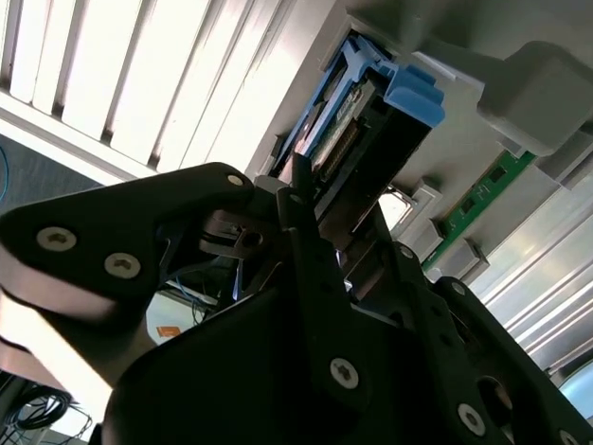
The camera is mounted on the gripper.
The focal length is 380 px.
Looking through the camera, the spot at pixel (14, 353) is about 3.1 in away.
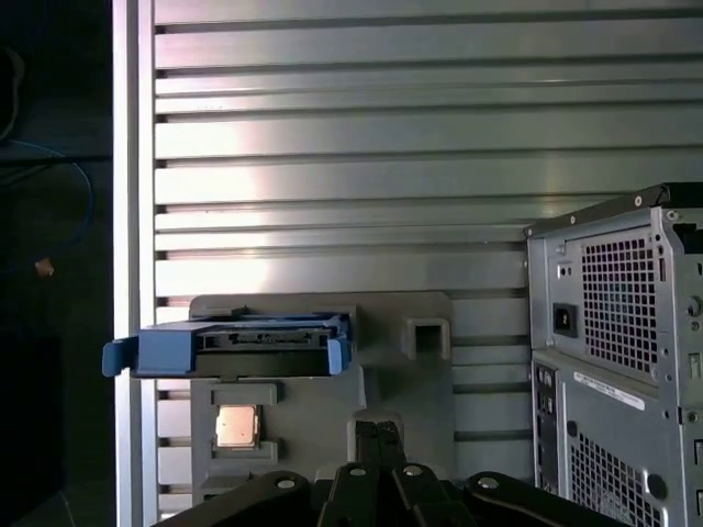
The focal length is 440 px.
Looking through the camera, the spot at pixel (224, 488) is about 13.1 in away.
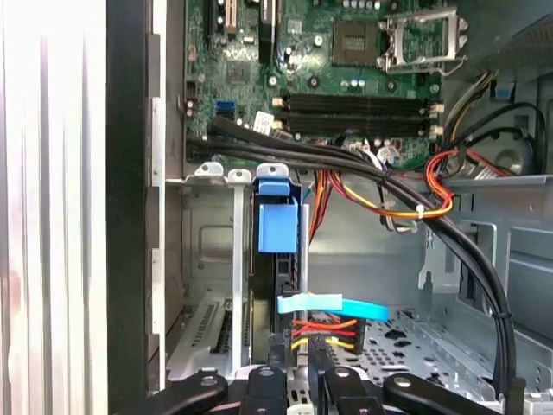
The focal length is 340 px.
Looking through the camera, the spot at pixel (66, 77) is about 12.9 in away.
